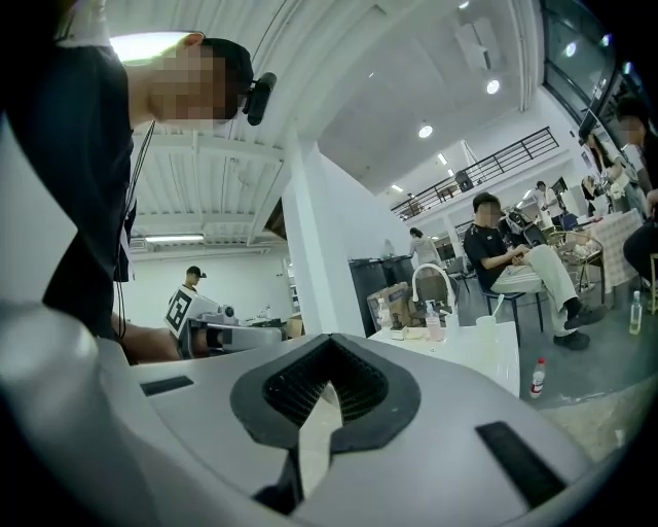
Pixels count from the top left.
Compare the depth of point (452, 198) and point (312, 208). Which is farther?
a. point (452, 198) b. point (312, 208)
a
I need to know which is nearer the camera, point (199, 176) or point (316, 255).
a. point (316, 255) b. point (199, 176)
a
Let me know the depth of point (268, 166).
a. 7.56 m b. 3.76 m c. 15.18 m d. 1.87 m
d
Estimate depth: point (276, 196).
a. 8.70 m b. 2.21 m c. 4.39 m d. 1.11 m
b
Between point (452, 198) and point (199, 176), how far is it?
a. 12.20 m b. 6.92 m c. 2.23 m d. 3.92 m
b
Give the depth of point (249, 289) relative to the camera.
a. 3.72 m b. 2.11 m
a
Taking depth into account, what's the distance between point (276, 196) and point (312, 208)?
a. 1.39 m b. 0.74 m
a
